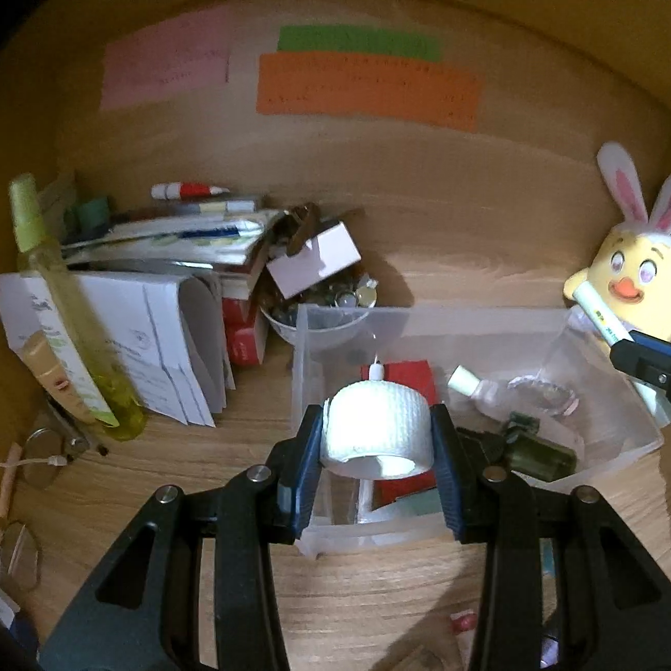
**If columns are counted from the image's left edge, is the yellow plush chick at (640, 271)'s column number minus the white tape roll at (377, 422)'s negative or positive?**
Positive.

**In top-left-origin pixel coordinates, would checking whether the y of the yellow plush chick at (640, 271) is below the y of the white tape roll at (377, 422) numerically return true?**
Yes.

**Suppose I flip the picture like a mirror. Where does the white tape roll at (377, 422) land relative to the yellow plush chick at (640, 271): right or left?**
Right.

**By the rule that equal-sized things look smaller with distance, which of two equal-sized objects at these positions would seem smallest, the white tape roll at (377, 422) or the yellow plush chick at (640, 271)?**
The yellow plush chick.

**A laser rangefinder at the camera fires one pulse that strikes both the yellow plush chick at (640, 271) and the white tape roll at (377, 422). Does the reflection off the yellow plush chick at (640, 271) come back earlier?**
No.

